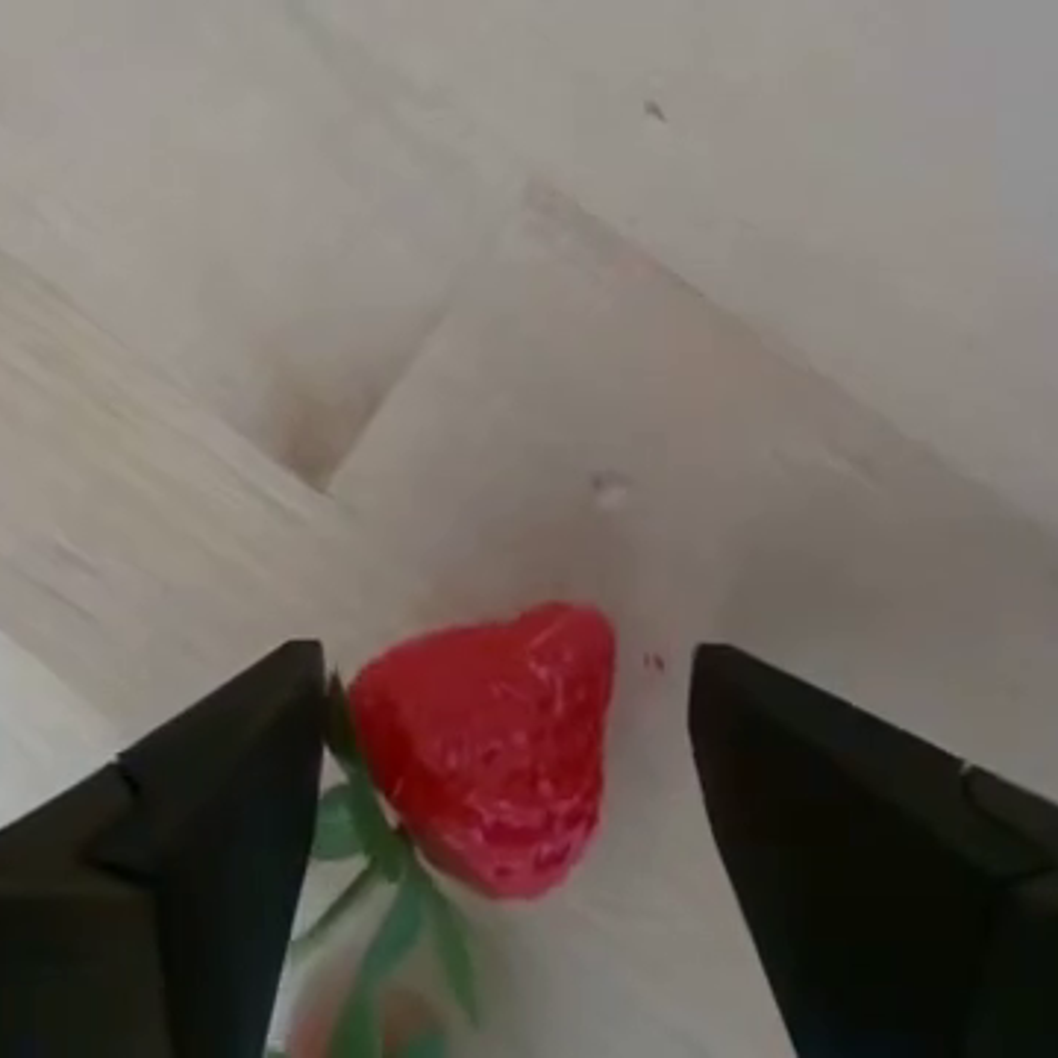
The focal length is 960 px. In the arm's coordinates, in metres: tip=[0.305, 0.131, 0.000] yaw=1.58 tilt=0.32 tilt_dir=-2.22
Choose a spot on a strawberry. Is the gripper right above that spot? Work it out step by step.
Strawberry: at (492, 747)
Spot straight below the gripper: (519, 687)
Offset right in the image ≈ 0.000 m
Offset up in the image ≈ -0.002 m
Image right, in the arm's axes = (cos(yaw), sin(yaw)) = (cos(1.58), sin(1.58)) = (-0.009, 1.000)
Image up, in the arm's axes = (-sin(yaw), cos(yaw)) = (-1.000, -0.009)
Move = offset right * image right + offset up * image up = 0.000 * (-0.009, 1.000) + (-0.002) * (-1.000, -0.009) = (0.002, 0.000) m
New position = tip + move = (0.305, 0.131) + (0.002, 0.000) = (0.307, 0.131) m
Distance to move = sqrt(0.002^2 + 0.000^2) = 0.002 m
Lined up (within 0.02 m)? 0.002 < 0.02, so yes
